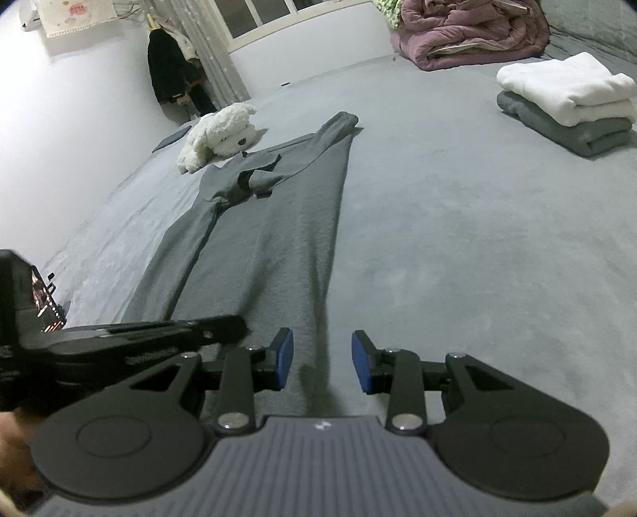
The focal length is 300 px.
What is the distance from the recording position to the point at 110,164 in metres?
1.69

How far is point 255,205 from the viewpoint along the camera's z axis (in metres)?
0.40

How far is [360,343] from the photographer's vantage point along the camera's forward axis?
0.11 meters

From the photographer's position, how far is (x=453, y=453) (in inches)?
1.68

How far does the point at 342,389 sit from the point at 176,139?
1676mm

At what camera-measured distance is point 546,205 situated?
212 millimetres

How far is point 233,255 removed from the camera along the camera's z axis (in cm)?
32.9

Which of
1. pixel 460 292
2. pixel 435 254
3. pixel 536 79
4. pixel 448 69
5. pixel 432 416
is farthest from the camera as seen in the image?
pixel 448 69

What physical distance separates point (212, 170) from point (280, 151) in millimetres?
156

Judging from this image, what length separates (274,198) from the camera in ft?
1.23

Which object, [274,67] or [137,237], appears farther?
[274,67]

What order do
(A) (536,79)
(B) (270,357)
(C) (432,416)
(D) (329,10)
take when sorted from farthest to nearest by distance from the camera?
(D) (329,10) → (A) (536,79) → (C) (432,416) → (B) (270,357)

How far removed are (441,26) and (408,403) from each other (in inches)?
39.90

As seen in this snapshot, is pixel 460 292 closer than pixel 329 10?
Yes

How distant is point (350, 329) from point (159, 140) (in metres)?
2.67

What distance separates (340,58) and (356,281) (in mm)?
2526

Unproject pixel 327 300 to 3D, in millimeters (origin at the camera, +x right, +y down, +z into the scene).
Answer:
(6, 29, 233)

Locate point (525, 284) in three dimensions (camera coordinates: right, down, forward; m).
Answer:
(0.144, 0.015, 0.172)

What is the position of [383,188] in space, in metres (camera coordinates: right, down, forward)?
(0.070, -0.084, 0.320)

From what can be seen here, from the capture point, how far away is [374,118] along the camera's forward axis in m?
0.51

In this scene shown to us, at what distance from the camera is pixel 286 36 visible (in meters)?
1.99

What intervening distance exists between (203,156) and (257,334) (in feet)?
2.04

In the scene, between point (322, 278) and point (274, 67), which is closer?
point (322, 278)
